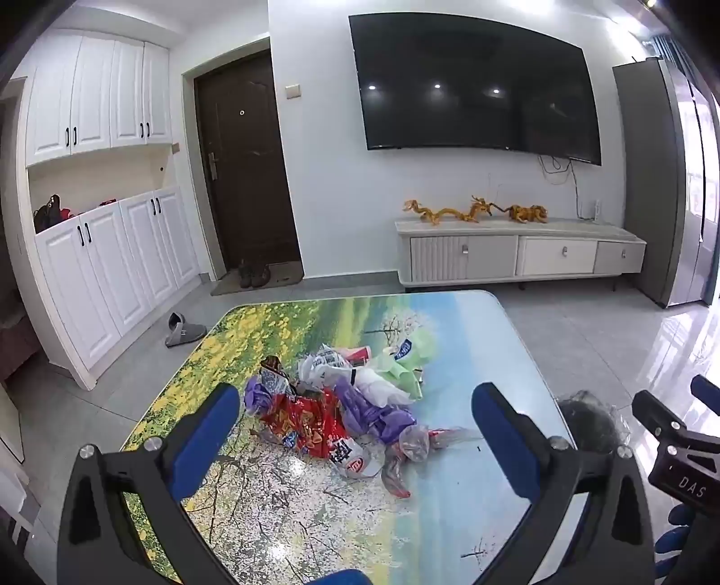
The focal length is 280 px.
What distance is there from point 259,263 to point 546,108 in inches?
90.07

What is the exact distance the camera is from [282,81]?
1.173 metres

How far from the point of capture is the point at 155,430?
11.38 inches

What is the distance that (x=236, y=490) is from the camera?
8.67 inches

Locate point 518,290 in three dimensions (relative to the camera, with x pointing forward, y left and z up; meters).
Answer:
(1.439, -0.961, 0.075)

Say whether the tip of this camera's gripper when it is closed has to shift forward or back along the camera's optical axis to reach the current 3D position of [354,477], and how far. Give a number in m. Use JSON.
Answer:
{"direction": "forward", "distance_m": 0.102}

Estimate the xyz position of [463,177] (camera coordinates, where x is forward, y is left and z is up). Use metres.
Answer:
(1.354, -0.604, 0.708)

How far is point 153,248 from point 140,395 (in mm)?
1168

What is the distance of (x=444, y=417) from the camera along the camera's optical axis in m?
0.286

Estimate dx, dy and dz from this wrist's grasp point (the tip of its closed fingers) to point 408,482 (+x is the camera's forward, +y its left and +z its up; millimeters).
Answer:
(91, -50, -136)

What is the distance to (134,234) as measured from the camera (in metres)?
1.418

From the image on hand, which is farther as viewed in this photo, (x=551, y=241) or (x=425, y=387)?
(x=551, y=241)

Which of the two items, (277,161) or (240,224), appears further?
(240,224)

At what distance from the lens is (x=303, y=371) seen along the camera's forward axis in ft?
1.070

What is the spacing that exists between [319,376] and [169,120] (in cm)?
259.2

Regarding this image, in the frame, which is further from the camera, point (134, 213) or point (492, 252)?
point (134, 213)

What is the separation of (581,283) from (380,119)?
1.628m

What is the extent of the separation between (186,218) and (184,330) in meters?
1.199

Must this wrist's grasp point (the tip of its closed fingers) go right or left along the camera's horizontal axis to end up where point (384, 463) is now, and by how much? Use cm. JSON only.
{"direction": "right", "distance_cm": 2.8}

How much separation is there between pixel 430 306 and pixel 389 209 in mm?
1128

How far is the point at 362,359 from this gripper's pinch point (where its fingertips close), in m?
0.241

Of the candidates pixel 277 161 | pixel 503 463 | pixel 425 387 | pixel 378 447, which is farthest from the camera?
pixel 277 161

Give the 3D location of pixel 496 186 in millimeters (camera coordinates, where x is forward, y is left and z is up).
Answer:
(1347, -812, 677)

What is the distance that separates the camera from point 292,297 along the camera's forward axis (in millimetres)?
1734

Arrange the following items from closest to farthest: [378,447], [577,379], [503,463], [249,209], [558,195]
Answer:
[503,463], [378,447], [577,379], [558,195], [249,209]

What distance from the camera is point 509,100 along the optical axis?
104.5cm

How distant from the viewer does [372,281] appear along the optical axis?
1.699m
